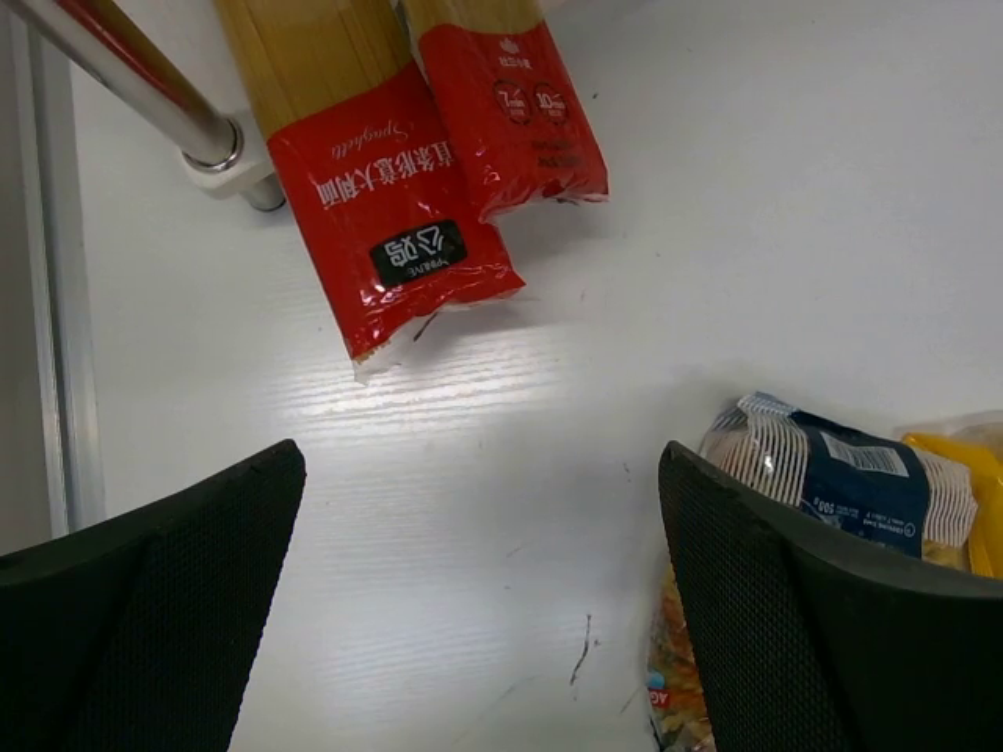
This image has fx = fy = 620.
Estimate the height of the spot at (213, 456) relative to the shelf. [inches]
It's 0.0 in up.
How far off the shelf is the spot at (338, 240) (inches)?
Its height is 3.7 in.
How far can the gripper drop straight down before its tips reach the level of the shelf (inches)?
The tips are 8.2 in up.
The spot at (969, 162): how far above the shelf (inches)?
It's 0.0 in up.
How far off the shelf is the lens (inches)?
It's 14.1 in up.
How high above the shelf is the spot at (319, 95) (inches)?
It's 3.8 in up.
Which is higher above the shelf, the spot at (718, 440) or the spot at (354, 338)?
The spot at (354, 338) is higher.
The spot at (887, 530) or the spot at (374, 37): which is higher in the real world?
It's the spot at (374, 37).
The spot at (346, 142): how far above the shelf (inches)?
It's 3.8 in up.
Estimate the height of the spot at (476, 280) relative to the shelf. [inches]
Its height is 3.4 in.
